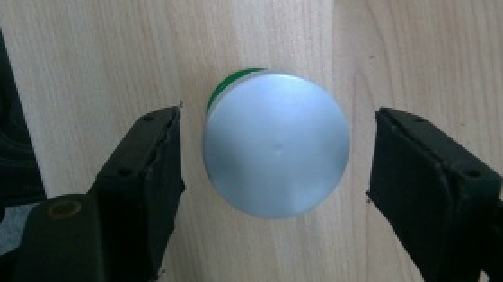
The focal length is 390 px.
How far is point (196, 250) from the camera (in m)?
0.166
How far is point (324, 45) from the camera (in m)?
0.158
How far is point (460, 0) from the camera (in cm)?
15.9
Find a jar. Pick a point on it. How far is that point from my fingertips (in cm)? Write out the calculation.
Where the fingertips would meet: pixel (274, 133), depth ≈ 11.2 cm
Jar: pixel (277, 157), depth ≈ 8.8 cm
Ahead = object depth − fingertip depth = 8.8 − 11.2 = -2.4 cm
Right of the fingertips ≈ -0.1 cm
Down from the fingertips ≈ 0.4 cm
Total distance = √(ahead² + right² + down²) = √((-2.4)² + (-0.1)² + 0.4²) = 2.4 cm
